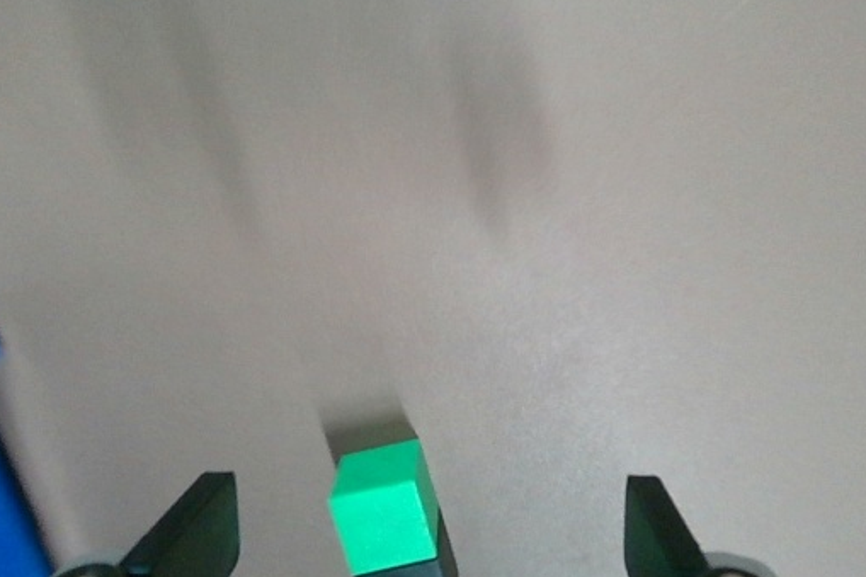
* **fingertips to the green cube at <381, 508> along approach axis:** 70 millimeters.
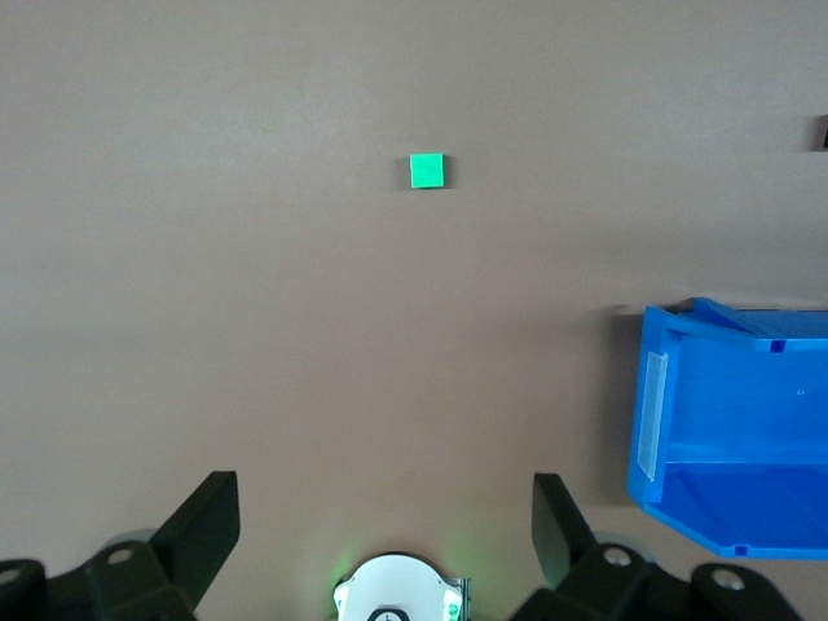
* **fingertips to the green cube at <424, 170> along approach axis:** 403 millimeters.
